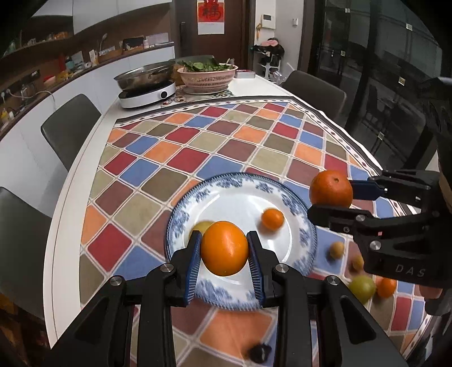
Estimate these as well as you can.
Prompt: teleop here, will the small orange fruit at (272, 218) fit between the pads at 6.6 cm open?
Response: yes

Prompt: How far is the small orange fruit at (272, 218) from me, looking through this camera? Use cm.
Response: approximately 23.2 cm

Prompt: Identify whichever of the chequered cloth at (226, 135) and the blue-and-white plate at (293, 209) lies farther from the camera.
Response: the chequered cloth

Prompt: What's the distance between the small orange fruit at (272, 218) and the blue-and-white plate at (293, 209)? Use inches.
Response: approximately 2.1 in

